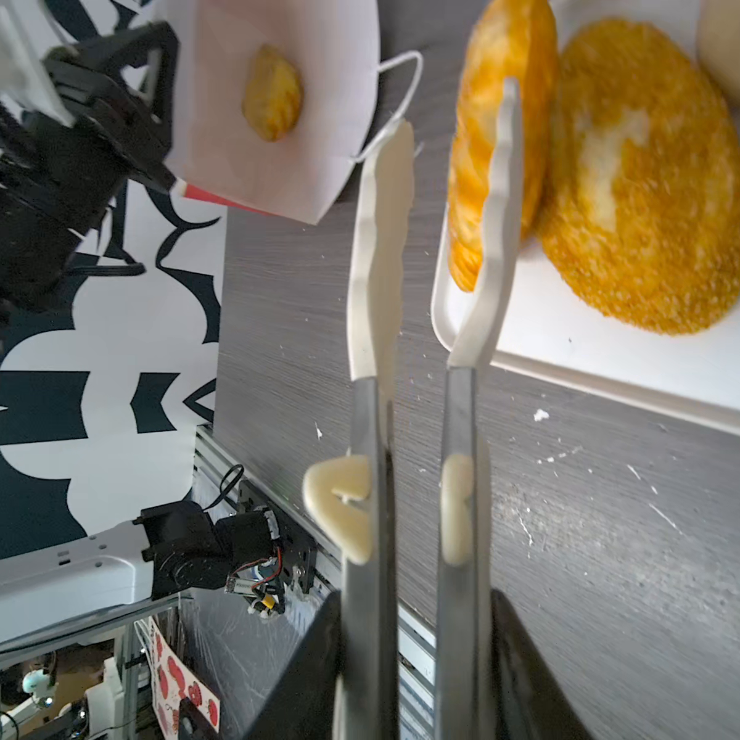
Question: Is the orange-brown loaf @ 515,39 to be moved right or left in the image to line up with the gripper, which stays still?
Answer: left

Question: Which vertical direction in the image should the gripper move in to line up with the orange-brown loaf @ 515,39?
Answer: up

